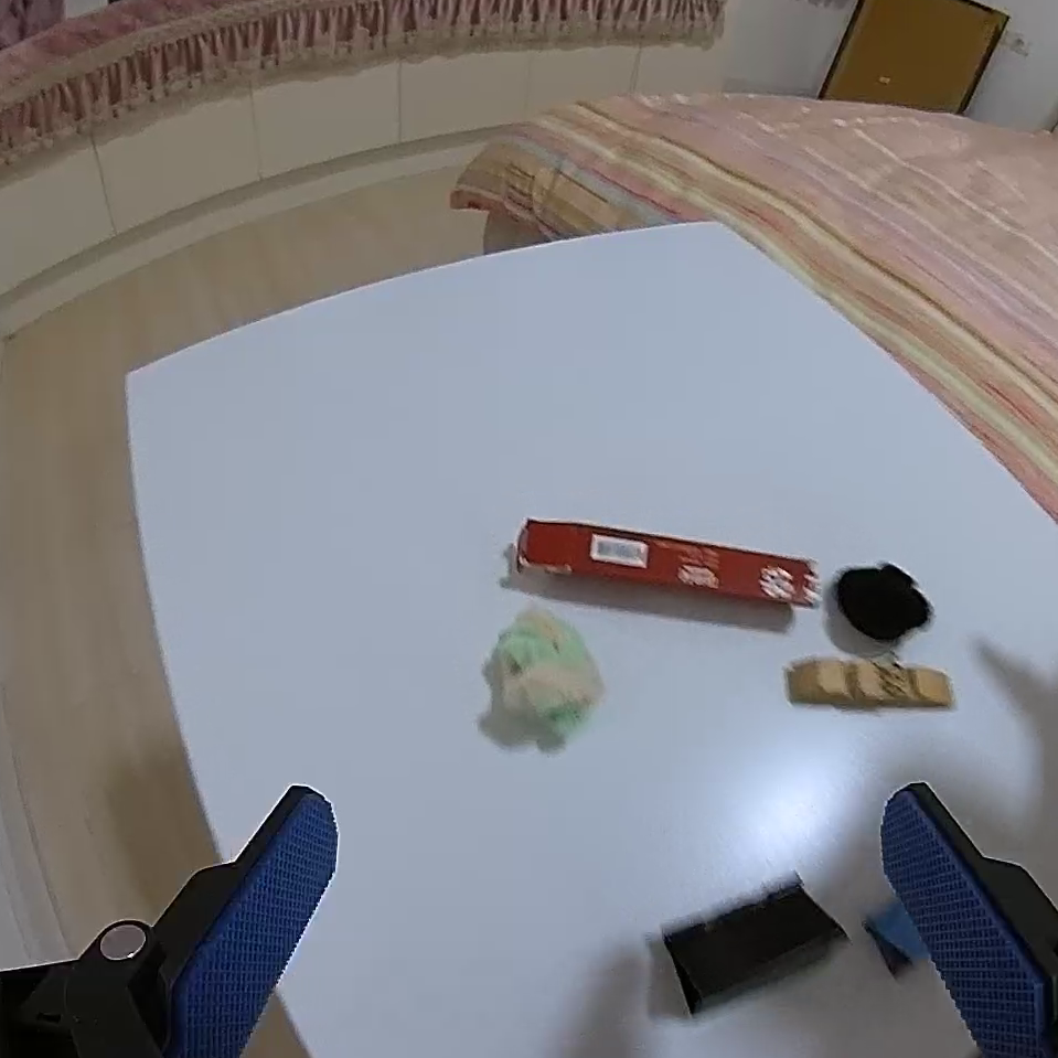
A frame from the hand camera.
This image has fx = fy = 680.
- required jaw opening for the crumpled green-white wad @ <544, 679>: 3.2 cm
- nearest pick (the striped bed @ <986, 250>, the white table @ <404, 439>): The white table
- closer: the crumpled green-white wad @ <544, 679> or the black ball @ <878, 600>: The crumpled green-white wad
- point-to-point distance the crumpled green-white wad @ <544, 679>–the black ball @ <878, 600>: 11.1 cm
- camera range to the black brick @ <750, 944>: 15.0 cm
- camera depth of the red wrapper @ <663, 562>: 20.4 cm
